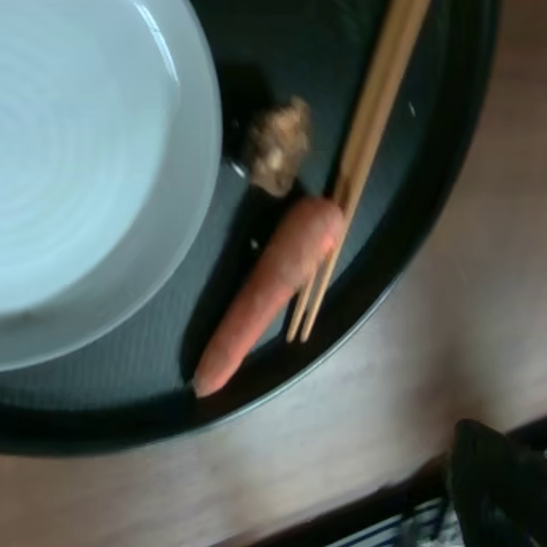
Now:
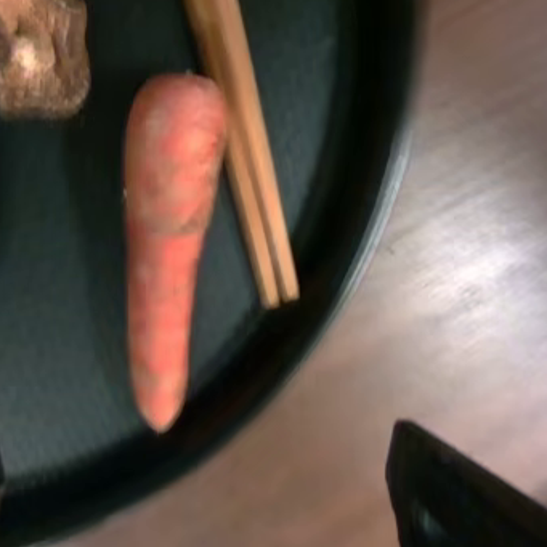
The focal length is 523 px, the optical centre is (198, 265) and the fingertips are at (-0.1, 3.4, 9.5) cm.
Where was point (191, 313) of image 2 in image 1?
[262, 332]
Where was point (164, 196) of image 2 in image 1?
[300, 266]
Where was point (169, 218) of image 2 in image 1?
[295, 279]
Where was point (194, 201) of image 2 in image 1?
[310, 274]
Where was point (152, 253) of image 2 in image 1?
[273, 292]
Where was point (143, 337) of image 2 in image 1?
[234, 337]
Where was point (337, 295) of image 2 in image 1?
[326, 351]
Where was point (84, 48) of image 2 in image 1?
[297, 168]
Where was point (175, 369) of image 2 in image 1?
[238, 362]
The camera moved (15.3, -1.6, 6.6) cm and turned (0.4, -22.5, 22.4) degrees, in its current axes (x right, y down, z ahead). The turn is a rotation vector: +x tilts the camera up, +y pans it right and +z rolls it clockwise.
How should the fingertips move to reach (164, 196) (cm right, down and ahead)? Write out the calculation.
Same point in image 1: (300, 266)
Lens distortion: small
Without the rotation = (300, 266) rotated by (-0.4, 22.5, -22.4) degrees = (530, 180)
Parallax in x = 530 − 164 = 366 px
Pixels from centre = 530 − 198 = 332 px
Depth = (focal length × move right − pixels from centre × move ahead) / parallax = (523 × 15.3 − 332 × 6.6) / 366 = (8001.9 − 2191.2) / 366 = 5810.7 / 366 = 15.9 cm
Right of the camera = (x − centre x) × depth / focal length = (164 − 198) × 15.9 / 523 = -1.0 cm
Down from the camera = (y − centre y) × depth / focal length = (196 − 265) × 15.9 / 523 = -2.1 cm
Offset = (right, down, depth) − fingertips = (-1.0, -2.1, 15.9) − (-0.1, 3.4, 9.5) = (-0.9, -5.5, 6.4) cm
Would closing now pinch that exact spot? no
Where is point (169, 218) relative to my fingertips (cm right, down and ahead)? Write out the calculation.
Same point in image 1: (295, 279)
Lens distortion: small
Without the rotation = (295, 279) rotated by (-0.4, 22.5, -22.4) degrees = (530, 196)
Parallax in x = 530 − 169 = 361 px
Pixels from centre = 530 − 198 = 332 px
Depth = (focal length × move right − pixels from centre × move ahead) / parallax = (523 × 15.3 − 332 × 6.6) / 361 = (8001.9 − 2191.2) / 361 = 5810.7 / 361 = 16.1 cm
Right of the camera = (x − centre x) × depth / focal length = (169 − 198) × 16.1 / 523 = -0.9 cm
Down from the camera = (y − centre y) × depth / focal length = (218 − 265) × 16.1 / 523 = -1.4 cm
Offset = (right, down, depth) − fingertips = (-0.9, -1.4, 16.1) − (-0.1, 3.4, 9.5) = (-0.8, -4.8, 6.6) cm
Would closing now pinch that exact spot? no
